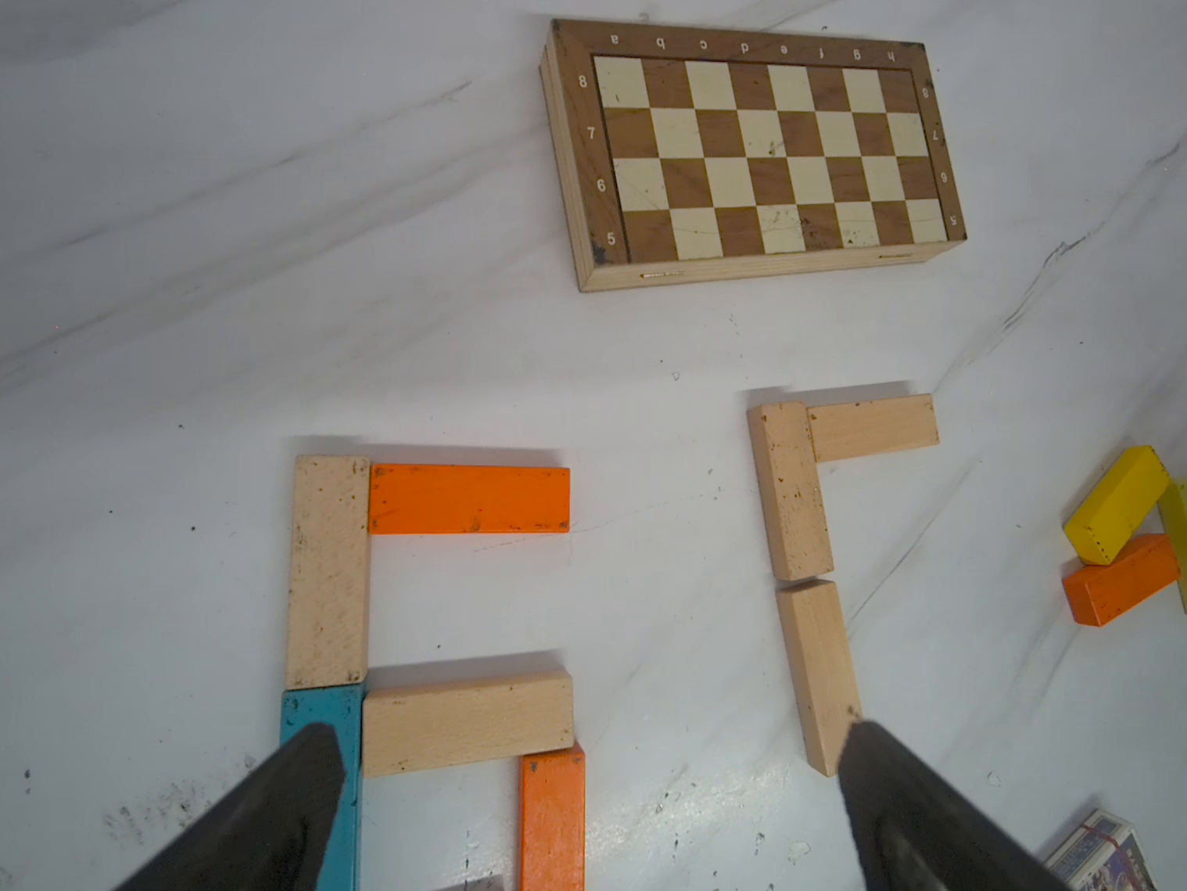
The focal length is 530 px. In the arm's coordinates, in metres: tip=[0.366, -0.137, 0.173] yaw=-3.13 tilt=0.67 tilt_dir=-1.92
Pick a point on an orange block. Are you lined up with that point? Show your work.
Orange block: at (425, 500)
Spot straight below the gripper: (503, 625)
Gap right in the picture ≈ -0.036 m
Gap up in the picture ≈ 0.054 m
Picture right, in the arm's axes = (cos(yaw), sin(yaw)) = (cos(-3.13), sin(-3.13)) = (-1.000, -0.012)
Picture up, in the arm's axes = (-sin(yaw), cos(yaw)) = (0.012, -1.000)
Move = gap right × picture right + gap up × picture up = -0.036 × (-1.000, -0.012) + 0.054 × (0.012, -1.000) = (0.037, -0.054) m
New position = tip + move = (0.366, -0.137) + (0.037, -0.054) = (0.403, -0.191) m
Distance to move = √(0.037² + (-0.054)²) = 0.065 m
Lined up (within 0.02 m)? 0.065 ≥ 0.02, so no
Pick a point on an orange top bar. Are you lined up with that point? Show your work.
Orange top bar: at (550, 790)
Spot straight below the gripper: (503, 625)
Gap right in the picture ≈ 0.021 m
Gap up in the picture ≈ -0.065 m
Picture right, in the arm's axes = (cos(yaw), sin(yaw)) = (cos(-3.13), sin(-3.13)) = (-1.000, -0.012)
Picture up, in the arm's axes = (-sin(yaw), cos(yaw)) = (0.012, -1.000)
Move = gap right × picture right + gap up × picture up = 0.021 × (-1.000, -0.012) + (-0.065) × (0.012, -1.000) = (-0.022, 0.065) m
New position = tip + move = (0.366, -0.137) + (-0.022, 0.065) = (0.344, -0.072) m
Distance to move = √((-0.022)² + 0.065²) = 0.069 m
Lined up (within 0.02 m)? 0.069 ≥ 0.02, so no
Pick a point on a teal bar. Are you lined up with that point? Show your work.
Teal bar: at (321, 705)
Spot straight below the gripper: (503, 625)
Gap right in the picture ≈ -0.073 m
Gap up in the picture ≈ -0.024 m
Picture right, in the arm's axes = (cos(yaw), sin(yaw)) = (cos(-3.13), sin(-3.13)) = (-1.000, -0.012)
Picture up, in the arm's axes = (-sin(yaw), cos(yaw)) = (0.012, -1.000)
Move = gap right × picture right + gap up × picture up = -0.073 × (-1.000, -0.012) + (-0.024) × (0.012, -1.000) = (0.073, 0.025) m
New position = tip + move = (0.366, -0.137) + (0.073, 0.025) = (0.439, -0.112) m
Distance to move = √(0.073² + 0.025²) = 0.077 m
Lined up (within 0.02 m)? 0.077 ≥ 0.02, so no
